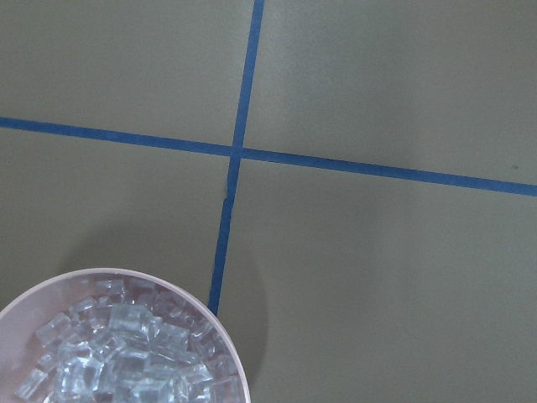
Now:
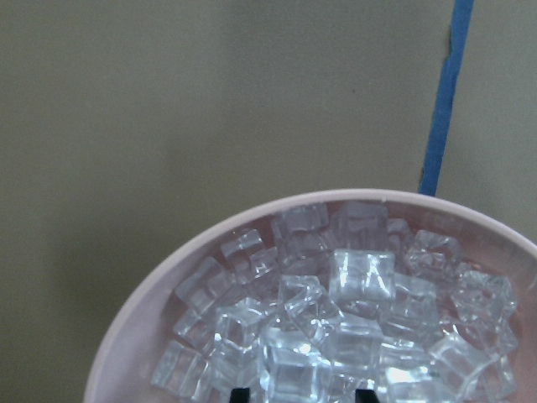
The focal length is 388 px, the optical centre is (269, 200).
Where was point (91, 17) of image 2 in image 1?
[27, 175]
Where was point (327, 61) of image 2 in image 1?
[157, 201]
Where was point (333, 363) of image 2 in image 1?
[119, 378]
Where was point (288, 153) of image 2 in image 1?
[132, 253]
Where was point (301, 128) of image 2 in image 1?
[140, 238]
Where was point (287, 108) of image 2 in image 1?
[132, 227]
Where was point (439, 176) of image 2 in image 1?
[223, 269]
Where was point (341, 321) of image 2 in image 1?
[123, 349]
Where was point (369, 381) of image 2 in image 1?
[139, 391]
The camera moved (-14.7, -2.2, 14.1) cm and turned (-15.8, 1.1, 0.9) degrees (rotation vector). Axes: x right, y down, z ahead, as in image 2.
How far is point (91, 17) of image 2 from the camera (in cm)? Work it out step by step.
Same point in image 1: (27, 175)
Lens distortion: small
With the camera's turn undone = (27, 175) rotated by (15.8, -1.1, -0.9) degrees = (1, 66)
Shift in x = 1 − 91 = -90 px
Pixels from centre = 1 − 269 = -268 px
Depth = (focal length × move right − pixels from centre × move ahead) ÷ shift = (388 × (-14.7) − (-268) × 14.1) ÷ (-90) = (-5703.6 − (-3778.8)) ÷ (-90) = -1924.8 ÷ (-90) = 21.4 cm
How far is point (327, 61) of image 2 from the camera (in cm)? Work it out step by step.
Same point in image 1: (157, 201)
Lens distortion: small
With the camera's turn undone = (157, 201) rotated by (15.8, -1.1, -0.9) degrees = (144, 93)
Shift in x = 144 − 327 = -183 px
Pixels from centre = 144 − 269 = -125 px
Depth = (focal length × move right − pixels from centre × move ahead) ÷ shift = (388 × (-14.7) − (-125) × 14.1) ÷ (-183) = (-5703.6 − (-1762.5)) ÷ (-183) = -3941.1 ÷ (-183) = 21.5 cm
